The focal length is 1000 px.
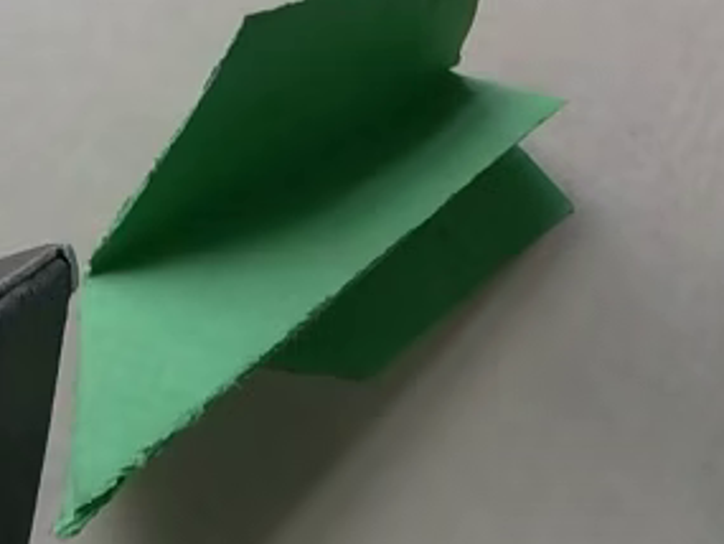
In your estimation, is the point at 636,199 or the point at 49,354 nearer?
the point at 49,354

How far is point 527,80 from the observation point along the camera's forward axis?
249 millimetres

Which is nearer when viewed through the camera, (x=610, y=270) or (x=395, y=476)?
(x=395, y=476)

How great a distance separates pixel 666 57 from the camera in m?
0.266

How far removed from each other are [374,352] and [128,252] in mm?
51

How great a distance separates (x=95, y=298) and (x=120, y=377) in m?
0.018

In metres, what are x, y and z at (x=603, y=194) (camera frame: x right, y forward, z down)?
(0.056, 0.234, -0.018)

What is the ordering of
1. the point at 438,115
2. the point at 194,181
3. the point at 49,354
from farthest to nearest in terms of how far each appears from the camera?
the point at 438,115
the point at 194,181
the point at 49,354

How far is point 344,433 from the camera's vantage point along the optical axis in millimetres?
178

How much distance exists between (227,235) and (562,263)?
81mm

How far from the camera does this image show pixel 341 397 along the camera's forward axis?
0.597ft

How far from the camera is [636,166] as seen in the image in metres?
0.242

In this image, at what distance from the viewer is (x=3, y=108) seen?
198 mm

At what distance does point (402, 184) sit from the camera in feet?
0.631

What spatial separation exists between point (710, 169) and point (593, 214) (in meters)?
0.039

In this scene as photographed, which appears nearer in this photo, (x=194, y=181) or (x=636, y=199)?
(x=194, y=181)

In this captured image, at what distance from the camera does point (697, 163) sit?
24.7 centimetres

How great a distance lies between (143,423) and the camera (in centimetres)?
14.2

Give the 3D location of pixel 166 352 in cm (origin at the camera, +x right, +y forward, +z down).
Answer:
(-3.0, 15.3, 1.2)

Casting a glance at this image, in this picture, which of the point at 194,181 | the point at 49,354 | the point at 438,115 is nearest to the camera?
the point at 49,354

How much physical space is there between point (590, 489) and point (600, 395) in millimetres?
22

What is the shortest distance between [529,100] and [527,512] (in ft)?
0.291

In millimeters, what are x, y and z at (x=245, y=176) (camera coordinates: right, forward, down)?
(-21, 181, -17)
